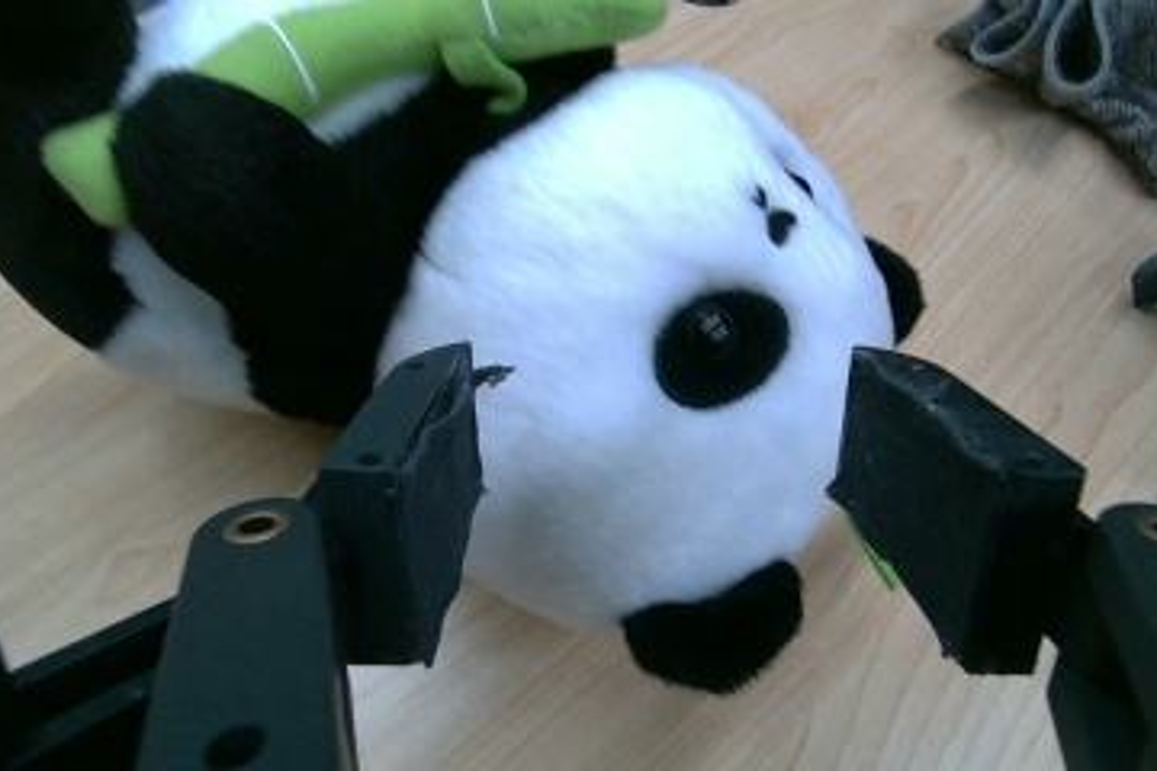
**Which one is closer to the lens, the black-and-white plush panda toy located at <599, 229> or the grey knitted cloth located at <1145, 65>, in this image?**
black-and-white plush panda toy

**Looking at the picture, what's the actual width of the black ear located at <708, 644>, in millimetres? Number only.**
18

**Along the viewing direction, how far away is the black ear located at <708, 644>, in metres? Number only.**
0.134

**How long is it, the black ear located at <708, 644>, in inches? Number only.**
1.4

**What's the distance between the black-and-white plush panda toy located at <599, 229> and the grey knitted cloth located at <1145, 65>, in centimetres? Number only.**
34.0

